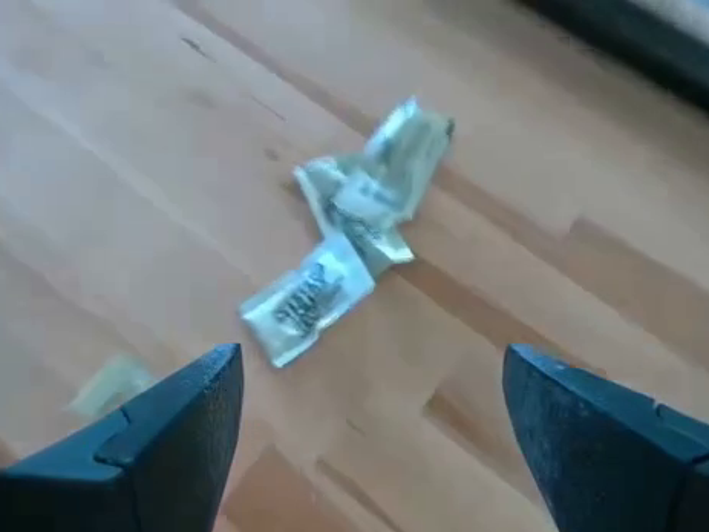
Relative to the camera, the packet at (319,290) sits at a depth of twenty-three centimetres.
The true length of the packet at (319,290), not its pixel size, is six centimetres.
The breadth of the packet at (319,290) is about three centimetres.
